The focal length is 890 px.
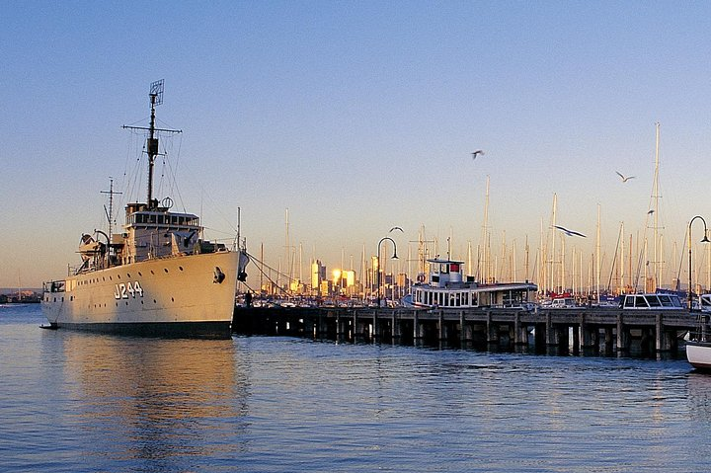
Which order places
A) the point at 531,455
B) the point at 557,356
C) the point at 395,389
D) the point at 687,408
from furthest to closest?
the point at 557,356
the point at 395,389
the point at 687,408
the point at 531,455

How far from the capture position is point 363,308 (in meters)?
77.2

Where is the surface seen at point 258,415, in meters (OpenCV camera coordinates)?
(-3.18, 5.85, 29.17)

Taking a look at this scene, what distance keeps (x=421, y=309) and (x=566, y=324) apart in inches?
597

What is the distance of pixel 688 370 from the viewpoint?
1634 inches

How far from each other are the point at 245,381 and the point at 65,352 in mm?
24571

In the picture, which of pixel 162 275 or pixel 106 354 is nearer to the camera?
pixel 106 354

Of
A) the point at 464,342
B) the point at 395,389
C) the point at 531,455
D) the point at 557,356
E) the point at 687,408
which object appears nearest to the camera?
the point at 531,455

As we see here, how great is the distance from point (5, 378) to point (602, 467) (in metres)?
31.0

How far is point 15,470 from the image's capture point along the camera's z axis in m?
21.0

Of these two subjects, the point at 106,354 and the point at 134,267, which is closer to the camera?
the point at 106,354

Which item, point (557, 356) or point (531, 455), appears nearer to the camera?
point (531, 455)

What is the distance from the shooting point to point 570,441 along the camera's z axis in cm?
2417

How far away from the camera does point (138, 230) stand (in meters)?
78.8

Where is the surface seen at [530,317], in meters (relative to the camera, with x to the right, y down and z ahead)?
(11.46, 5.30, 58.31)

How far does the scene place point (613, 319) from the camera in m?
52.3

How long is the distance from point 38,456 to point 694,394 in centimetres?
2335

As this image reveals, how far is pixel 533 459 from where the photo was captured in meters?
21.9

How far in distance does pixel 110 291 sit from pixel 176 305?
12097 millimetres

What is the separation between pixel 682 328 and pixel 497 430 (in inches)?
1029

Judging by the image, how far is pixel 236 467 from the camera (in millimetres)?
21172

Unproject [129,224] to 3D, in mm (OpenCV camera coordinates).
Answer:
(-20167, -1059, 79688)

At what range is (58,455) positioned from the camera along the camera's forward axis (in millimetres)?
22719
